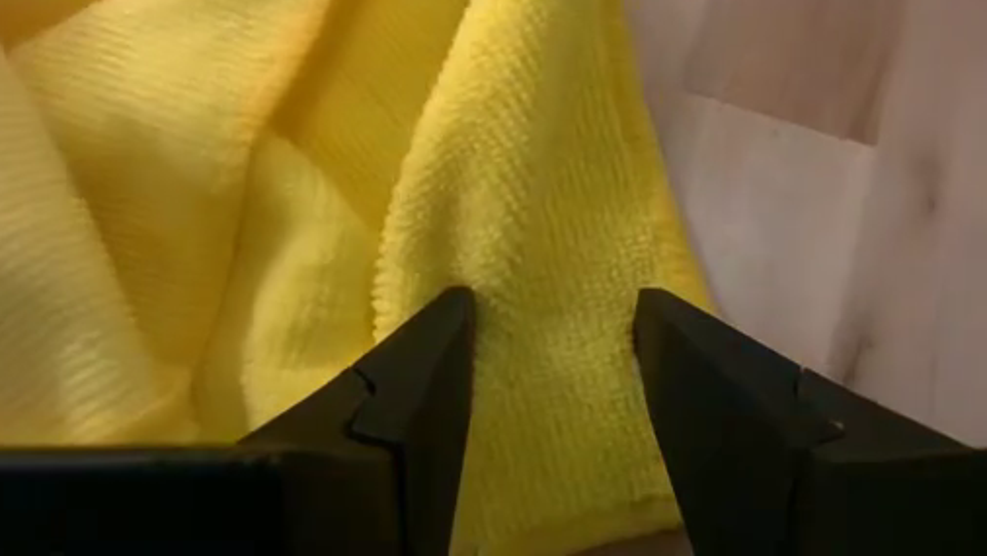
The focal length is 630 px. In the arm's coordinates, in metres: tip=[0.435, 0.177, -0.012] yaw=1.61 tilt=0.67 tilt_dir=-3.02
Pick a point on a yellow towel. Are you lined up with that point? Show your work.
Yellow towel: at (543, 225)
Where the gripper would land if lowered straight down: (566, 320)
Error right in the picture ~ -0.003 m
Error up in the picture ~ 0.013 m
Picture right, in the arm's axes = (cos(yaw), sin(yaw)) = (cos(1.61), sin(1.61)) = (-0.039, 0.999)
Picture up, in the arm's axes = (-sin(yaw), cos(yaw)) = (-0.999, -0.039)
Move = error right * picture right + error up * picture up = -0.003 * (-0.039, 0.999) + 0.013 * (-0.999, -0.039) = (-0.013, -0.004) m
Target = tip + move = (0.435, 0.177) + (-0.013, -0.004) = (0.422, 0.173) m
Length of the move = sqrt((-0.013)**2 + (-0.004)**2) = 0.014 m
Lined up (within 0.02 m)? 0.014 < 0.02, so yes
